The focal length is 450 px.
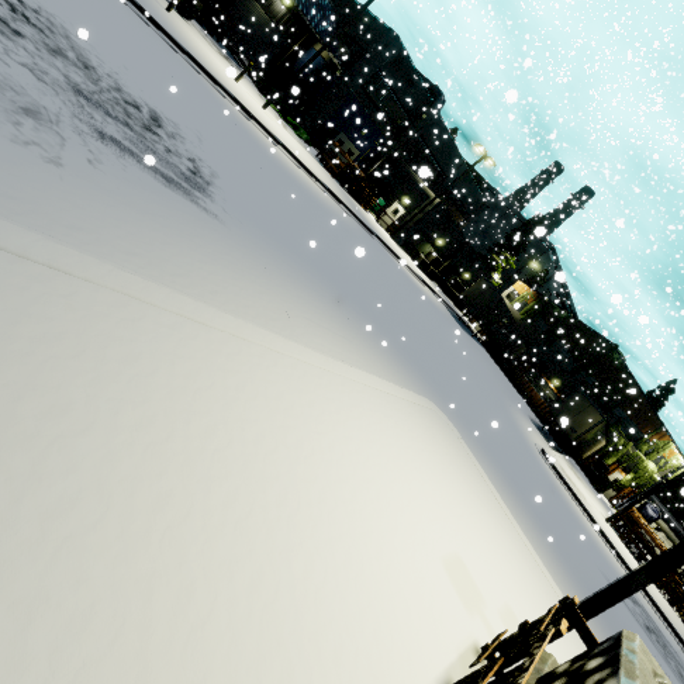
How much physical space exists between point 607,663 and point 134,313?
470 centimetres

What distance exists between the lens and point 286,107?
33745 millimetres

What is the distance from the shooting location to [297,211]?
584 inches

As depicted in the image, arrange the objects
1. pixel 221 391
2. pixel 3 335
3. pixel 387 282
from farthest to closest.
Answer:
pixel 387 282 > pixel 221 391 > pixel 3 335

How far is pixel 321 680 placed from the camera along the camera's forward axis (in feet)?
11.0

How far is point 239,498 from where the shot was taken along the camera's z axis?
12.7 feet

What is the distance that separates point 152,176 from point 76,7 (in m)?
6.24

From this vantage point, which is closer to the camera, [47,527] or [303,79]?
[47,527]

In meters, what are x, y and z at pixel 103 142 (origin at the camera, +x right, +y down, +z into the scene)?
(-3.51, -2.98, 6.83)

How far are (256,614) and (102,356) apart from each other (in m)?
2.22

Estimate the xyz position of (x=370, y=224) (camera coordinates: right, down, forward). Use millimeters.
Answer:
(2032, -8060, 30049)

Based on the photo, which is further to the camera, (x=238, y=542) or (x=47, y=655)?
(x=238, y=542)

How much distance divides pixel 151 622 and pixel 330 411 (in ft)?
12.2

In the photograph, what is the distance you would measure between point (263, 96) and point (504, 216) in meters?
52.0

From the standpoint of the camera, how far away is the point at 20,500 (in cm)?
264

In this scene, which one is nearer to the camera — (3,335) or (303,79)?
(3,335)

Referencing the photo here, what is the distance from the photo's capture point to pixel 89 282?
13.6 ft

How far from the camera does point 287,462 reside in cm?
475

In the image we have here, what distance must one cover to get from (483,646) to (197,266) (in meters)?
6.06

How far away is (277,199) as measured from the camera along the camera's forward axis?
13715 mm

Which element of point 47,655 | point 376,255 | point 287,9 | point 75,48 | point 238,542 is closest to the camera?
point 47,655

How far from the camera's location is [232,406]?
463 cm

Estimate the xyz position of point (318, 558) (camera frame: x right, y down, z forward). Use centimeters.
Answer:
(-19, 190, 417)
